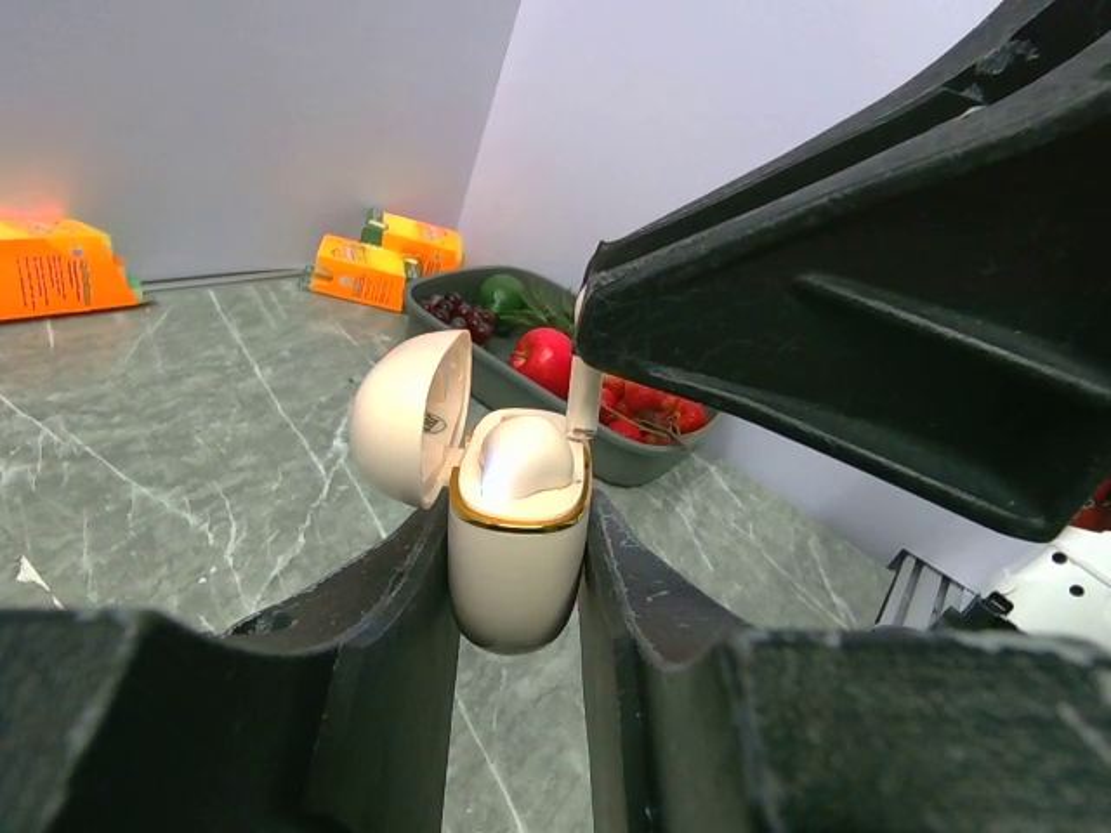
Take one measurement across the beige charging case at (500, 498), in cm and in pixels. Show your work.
Physical span ≈ 5.8 cm
Opposite edges: (404, 341), (570, 611)
Apparent span = √((570 − 404)² + (611 − 341)²) = 317 px
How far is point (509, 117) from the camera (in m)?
0.884
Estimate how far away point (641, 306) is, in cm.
10.7
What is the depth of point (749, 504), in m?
0.718
